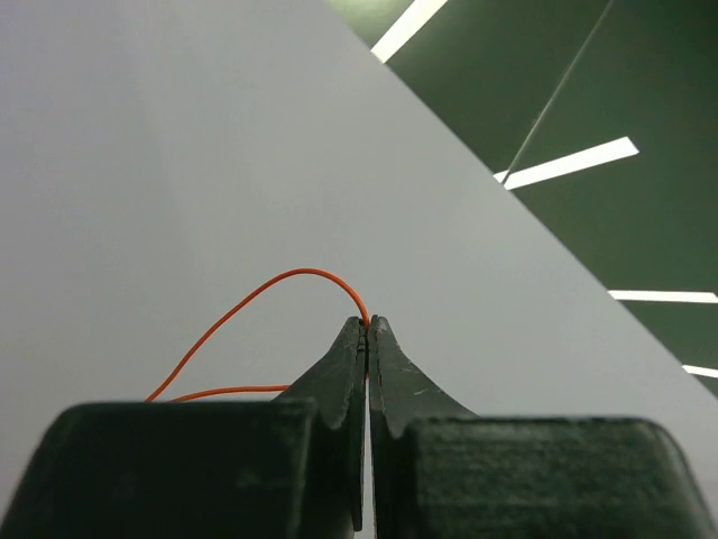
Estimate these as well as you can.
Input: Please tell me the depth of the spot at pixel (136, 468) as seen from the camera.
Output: Around 3.1 cm
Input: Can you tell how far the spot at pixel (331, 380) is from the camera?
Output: Around 9.0 cm
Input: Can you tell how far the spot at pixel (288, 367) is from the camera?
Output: Around 39.5 cm
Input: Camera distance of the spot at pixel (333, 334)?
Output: Around 41.2 cm
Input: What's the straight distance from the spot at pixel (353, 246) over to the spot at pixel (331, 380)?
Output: Around 33.7 cm
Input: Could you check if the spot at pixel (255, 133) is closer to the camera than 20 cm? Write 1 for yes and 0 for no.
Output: 0
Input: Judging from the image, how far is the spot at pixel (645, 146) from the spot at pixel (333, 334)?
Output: Around 65.1 cm
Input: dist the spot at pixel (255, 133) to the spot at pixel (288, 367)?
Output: Around 21.0 cm
